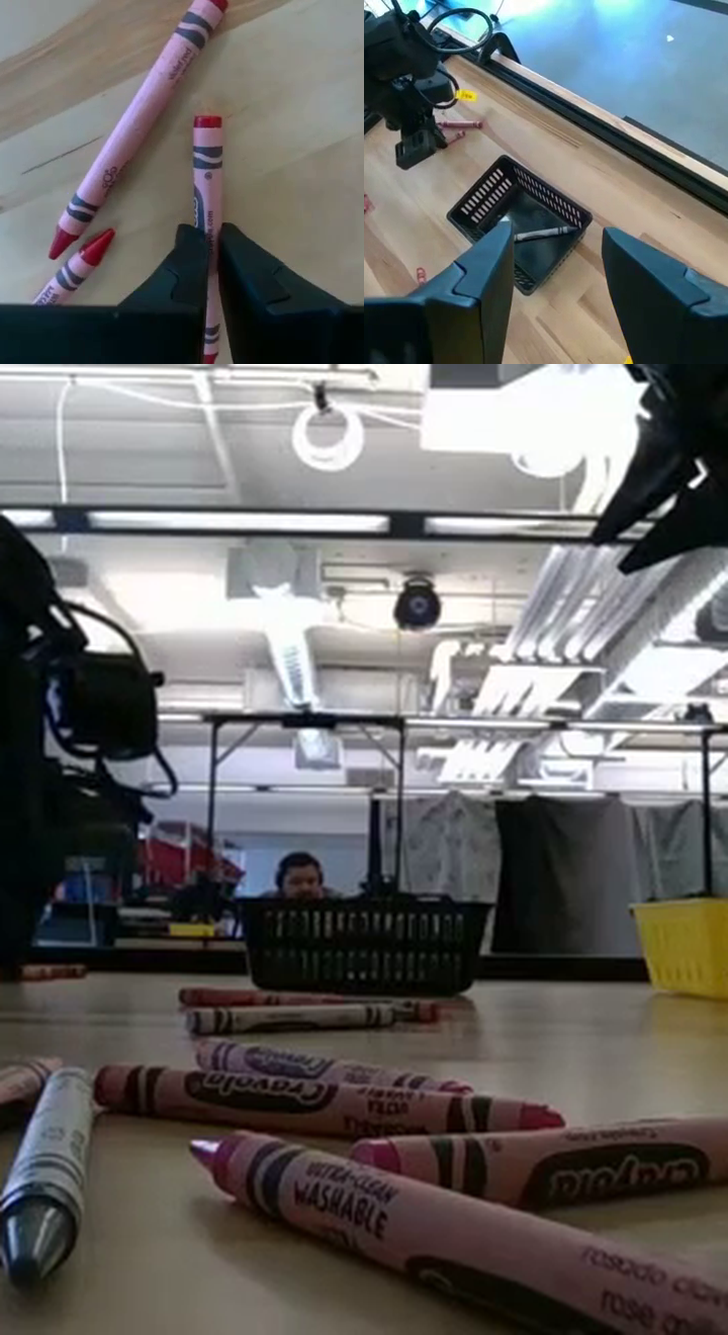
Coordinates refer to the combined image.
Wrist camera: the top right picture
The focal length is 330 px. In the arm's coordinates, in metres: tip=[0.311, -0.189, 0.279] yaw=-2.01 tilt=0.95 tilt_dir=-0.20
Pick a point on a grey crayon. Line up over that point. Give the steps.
Grey crayon: at (545, 234)
Spot straight below the gripper: (634, 337)
Error right in the image ≈ -0.091 m
Error up in the image ≈ 0.122 m
Image right, in the arm's axes = (cos(yaw), sin(yaw)) = (cos(-2.01), sin(-2.01)) = (-0.425, -0.905)
Image up, in the arm's axes = (-sin(yaw), cos(yaw)) = (0.905, -0.425)
Move = error right × image right + error up × image up = -0.091 × (-0.425, -0.905) + 0.122 × (0.905, -0.425) = (0.149, 0.031) m
Target = tip + move = (0.311, -0.189) + (0.149, 0.031) = (0.460, -0.158) m
Distance to move = √(0.149² + 0.031²) = 0.152 m
Lined up before the move (within 0.02 m)? 0.152 ≥ 0.02, so no
